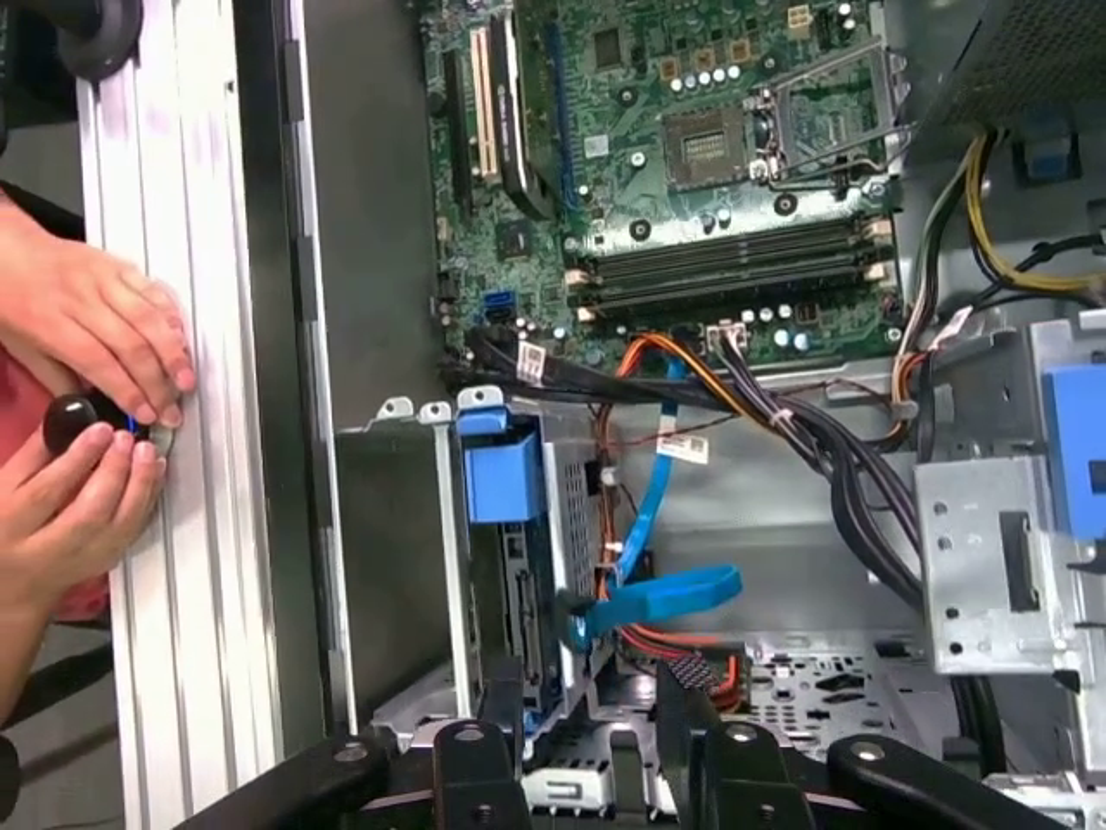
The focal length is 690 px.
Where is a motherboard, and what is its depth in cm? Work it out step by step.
Position in the image: (659, 165)
Opposite edges: (434, 185), (894, 185)
Span in the image = 894 − 434 = 460 px
True span ≈ 25.0 cm
Distance from the camera = focal length × true span ÷ span in the image = 690 × 25.0 ÷ 460 = 37.5 cm
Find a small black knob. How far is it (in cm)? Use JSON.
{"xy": [71, 414], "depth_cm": 44.4}
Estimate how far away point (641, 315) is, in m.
0.36
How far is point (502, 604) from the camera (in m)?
0.25
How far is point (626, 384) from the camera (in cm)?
30.7
